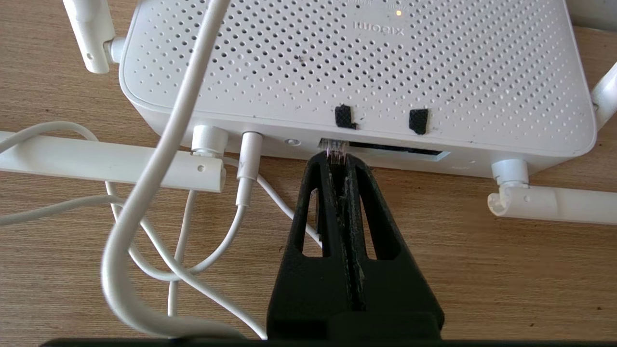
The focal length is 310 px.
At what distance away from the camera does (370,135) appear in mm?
121

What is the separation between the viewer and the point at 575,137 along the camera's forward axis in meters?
0.133

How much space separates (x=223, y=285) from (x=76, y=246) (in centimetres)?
6.4

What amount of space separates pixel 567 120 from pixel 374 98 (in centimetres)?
8.7

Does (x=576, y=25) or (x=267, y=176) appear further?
(x=576, y=25)

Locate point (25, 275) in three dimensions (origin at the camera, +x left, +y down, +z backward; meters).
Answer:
(0.115, 0.040, -0.124)

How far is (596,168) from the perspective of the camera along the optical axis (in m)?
0.173

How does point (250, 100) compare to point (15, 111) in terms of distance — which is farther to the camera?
point (15, 111)

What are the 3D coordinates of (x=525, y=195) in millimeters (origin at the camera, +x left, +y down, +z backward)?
(-91, 8, -130)

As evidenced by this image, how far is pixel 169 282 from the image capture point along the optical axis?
127 millimetres

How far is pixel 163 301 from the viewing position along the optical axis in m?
0.127

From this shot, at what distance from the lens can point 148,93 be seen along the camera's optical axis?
115mm

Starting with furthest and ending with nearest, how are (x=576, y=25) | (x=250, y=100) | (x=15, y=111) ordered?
(x=576, y=25) > (x=15, y=111) > (x=250, y=100)

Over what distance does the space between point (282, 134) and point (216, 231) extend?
2.09 inches

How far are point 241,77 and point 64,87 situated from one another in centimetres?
9.8

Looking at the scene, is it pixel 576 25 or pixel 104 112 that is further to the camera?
pixel 576 25

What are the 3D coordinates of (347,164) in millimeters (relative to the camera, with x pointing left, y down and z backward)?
(-15, -5, -120)

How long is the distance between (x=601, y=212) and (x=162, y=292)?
0.626 feet

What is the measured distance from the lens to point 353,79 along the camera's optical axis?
125 millimetres

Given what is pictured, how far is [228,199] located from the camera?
14.3 cm

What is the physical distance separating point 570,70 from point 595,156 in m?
0.064

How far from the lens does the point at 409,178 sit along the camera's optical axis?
0.156 metres

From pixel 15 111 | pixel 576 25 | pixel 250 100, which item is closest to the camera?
pixel 250 100
